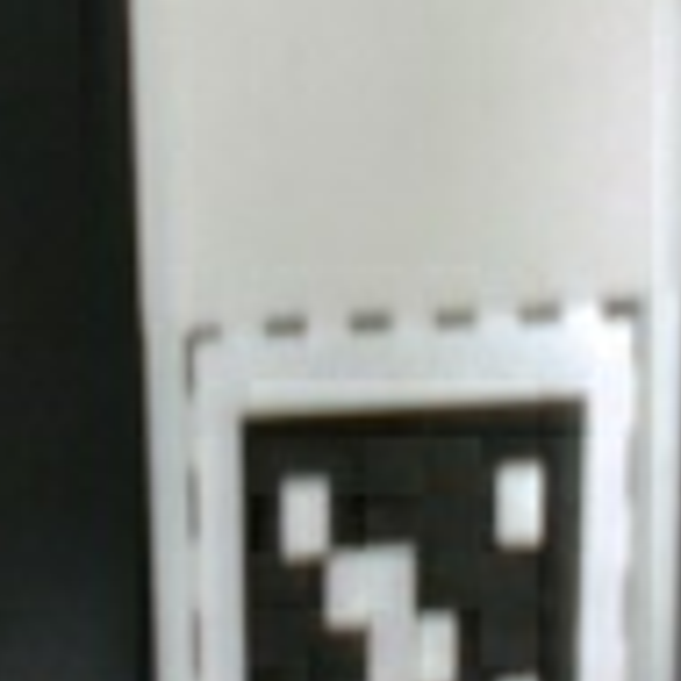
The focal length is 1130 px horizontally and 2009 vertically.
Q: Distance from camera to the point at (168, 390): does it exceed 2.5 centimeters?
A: yep
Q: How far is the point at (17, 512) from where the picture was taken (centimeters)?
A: around 10.3 centimeters
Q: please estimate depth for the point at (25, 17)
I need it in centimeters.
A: around 9.7 centimeters
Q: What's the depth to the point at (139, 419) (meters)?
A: around 0.103 meters
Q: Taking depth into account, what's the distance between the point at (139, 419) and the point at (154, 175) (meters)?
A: around 0.045 meters
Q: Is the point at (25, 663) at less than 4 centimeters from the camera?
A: nope
